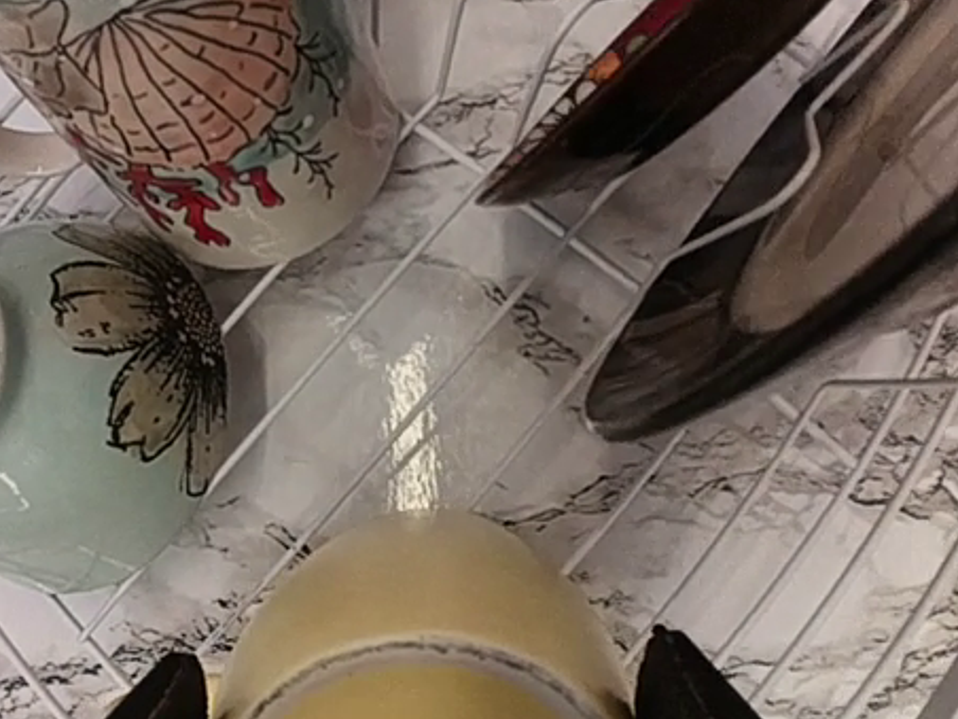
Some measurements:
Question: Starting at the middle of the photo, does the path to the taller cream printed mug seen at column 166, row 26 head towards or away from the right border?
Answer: away from

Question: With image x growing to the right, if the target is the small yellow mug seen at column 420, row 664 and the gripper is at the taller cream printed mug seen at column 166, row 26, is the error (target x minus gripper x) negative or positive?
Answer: positive

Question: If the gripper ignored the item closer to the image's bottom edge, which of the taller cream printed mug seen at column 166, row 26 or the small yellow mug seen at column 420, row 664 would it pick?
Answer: the taller cream printed mug

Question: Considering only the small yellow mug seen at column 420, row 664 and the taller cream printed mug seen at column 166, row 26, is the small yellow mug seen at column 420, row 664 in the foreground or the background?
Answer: the foreground

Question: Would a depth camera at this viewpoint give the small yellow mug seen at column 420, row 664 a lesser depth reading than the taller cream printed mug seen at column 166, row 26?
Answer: yes

